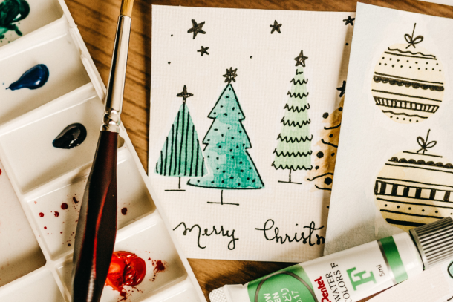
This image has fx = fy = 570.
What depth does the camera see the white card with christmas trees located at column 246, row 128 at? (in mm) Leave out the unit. 156
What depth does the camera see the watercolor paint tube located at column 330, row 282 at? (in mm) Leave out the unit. 148
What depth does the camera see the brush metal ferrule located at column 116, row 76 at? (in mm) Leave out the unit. 144
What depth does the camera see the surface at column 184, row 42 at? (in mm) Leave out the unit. 155
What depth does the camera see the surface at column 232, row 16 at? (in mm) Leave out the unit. 155
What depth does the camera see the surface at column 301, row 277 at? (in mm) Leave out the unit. 148
